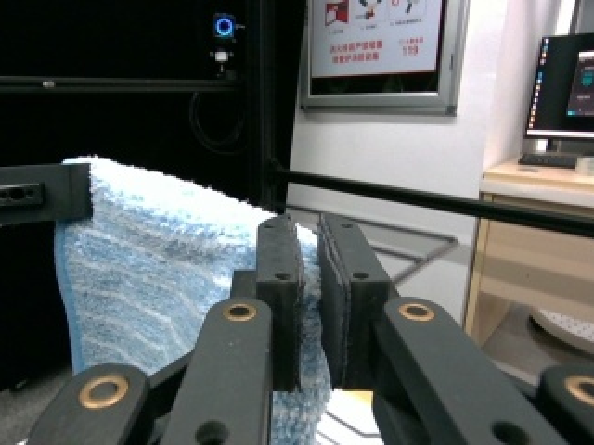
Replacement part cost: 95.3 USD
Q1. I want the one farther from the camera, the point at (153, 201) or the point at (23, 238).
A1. the point at (23, 238)

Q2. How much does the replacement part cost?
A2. 95.3 USD

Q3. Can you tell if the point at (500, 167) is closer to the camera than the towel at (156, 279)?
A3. no

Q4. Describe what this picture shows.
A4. A black robot gripper holds a fluffy light blue and white towel in an indoor room, with a framed sign on the wall and a monitor on a desk in the background.

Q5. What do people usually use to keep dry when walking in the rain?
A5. An umbrella

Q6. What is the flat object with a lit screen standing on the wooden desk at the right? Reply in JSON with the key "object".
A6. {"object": "computer monitor"}

